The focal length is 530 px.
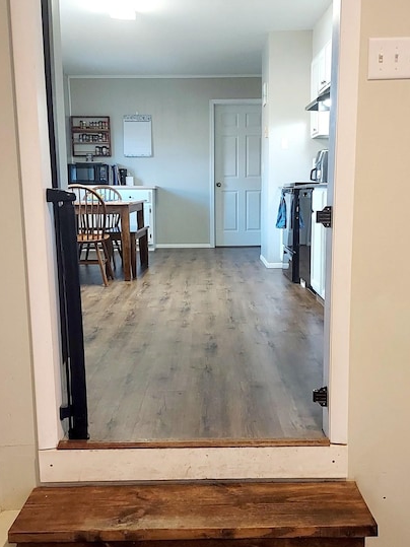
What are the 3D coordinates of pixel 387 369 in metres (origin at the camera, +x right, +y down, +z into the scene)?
(0.53, 0.28, 1.52)

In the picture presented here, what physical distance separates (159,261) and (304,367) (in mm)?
4079

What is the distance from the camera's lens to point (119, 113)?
296 inches

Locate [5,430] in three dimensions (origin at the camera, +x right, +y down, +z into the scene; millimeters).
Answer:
(-584, 461, 1557)

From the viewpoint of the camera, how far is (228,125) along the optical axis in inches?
296

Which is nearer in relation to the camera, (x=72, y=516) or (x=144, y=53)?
(x=72, y=516)

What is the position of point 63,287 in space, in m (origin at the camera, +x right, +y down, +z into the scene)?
(-0.43, 0.04, 1.61)

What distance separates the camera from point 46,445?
156 cm

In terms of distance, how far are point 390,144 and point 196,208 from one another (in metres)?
6.32

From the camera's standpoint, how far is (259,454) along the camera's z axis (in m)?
1.56

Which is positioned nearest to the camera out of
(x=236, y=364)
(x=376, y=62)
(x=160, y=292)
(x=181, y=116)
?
(x=376, y=62)

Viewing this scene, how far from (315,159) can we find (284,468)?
428cm

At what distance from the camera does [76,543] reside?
1395mm

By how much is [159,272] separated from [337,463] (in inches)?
161

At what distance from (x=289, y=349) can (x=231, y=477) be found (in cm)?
128

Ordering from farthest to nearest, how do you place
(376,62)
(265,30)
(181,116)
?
1. (181,116)
2. (265,30)
3. (376,62)

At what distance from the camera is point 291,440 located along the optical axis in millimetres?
1583

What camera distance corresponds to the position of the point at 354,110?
4.64 feet

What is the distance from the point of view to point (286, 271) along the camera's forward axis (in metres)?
5.30

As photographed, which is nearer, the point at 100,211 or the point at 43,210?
the point at 43,210

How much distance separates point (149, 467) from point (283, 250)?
13.8 feet

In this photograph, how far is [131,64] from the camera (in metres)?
6.75
